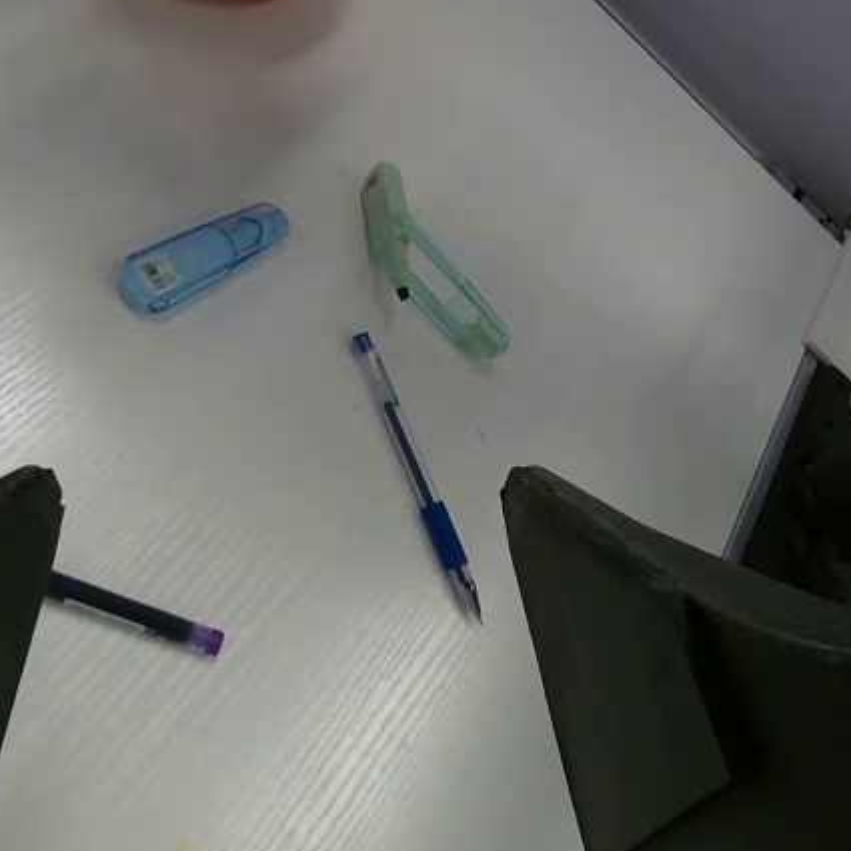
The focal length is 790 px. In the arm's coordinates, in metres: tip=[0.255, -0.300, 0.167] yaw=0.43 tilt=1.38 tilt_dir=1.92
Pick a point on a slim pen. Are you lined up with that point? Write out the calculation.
Slim pen: pixel (159, 623)
Spot straight below the gripper: (134, 625)
Gap right in the picture ≈ 0.008 m
Gap up in the picture ≈ 0.001 m
Picture right, in the arm's axes = (cos(yaw), sin(yaw)) = (cos(0.43), sin(0.43)) = (0.909, 0.417)
Picture up, in the arm's axes = (-sin(yaw), cos(yaw)) = (-0.417, 0.909)
Move = gap right · picture right + gap up · picture up = 0.008 · (0.909, 0.417) + 0.001 · (-0.417, 0.909) = (0.007, 0.004) m
Target = tip + move = (0.255, -0.300) + (0.007, 0.004) = (0.262, -0.296) m
Distance to move = √(0.007² + 0.004²) = 0.008 m
Lined up (within 0.02 m)? 0.008 < 0.02, so yes
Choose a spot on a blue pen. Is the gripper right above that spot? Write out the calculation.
Blue pen: pixel (431, 505)
Spot straight below the gripper: (134, 625)
Gap right in the picture ≈ 0.122 m
Gap up in the picture ≈ 0.060 m
Picture right, in the arm's axes = (cos(yaw), sin(yaw)) = (cos(0.43), sin(0.43)) = (0.909, 0.417)
Picture up, in the arm's axes = (-sin(yaw), cos(yaw)) = (-0.417, 0.909)
Move = gap right · picture right + gap up · picture up = 0.122 · (0.909, 0.417) + 0.060 · (-0.417, 0.909) = (0.086, 0.105) m
Target = tip + move = (0.255, -0.300) + (0.086, 0.105) = (0.341, -0.195) m
Distance to move = √(0.086² + 0.105²) = 0.136 m
Lined up (within 0.02 m)? 0.136 ≥ 0.02, so no
